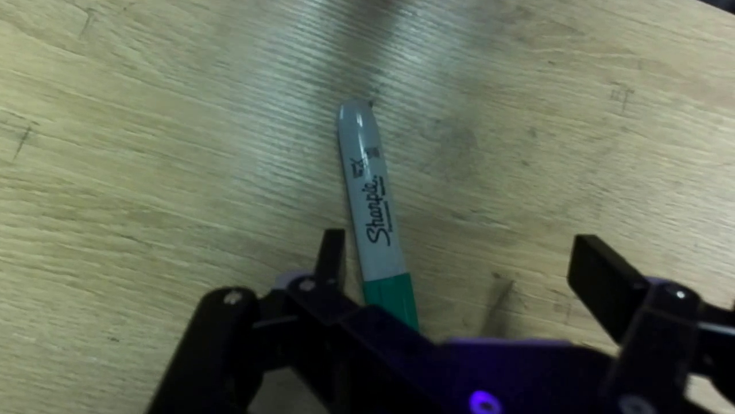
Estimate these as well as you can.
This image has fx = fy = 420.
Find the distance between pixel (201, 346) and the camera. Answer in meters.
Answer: Close to 0.091m.
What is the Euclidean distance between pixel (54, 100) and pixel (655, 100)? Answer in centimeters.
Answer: 31.0cm or so.
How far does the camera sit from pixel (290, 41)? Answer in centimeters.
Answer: Close to 21.5cm.
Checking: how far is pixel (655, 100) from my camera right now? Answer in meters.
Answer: About 0.236m.
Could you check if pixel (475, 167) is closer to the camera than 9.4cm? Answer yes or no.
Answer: No
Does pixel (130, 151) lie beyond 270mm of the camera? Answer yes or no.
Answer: No
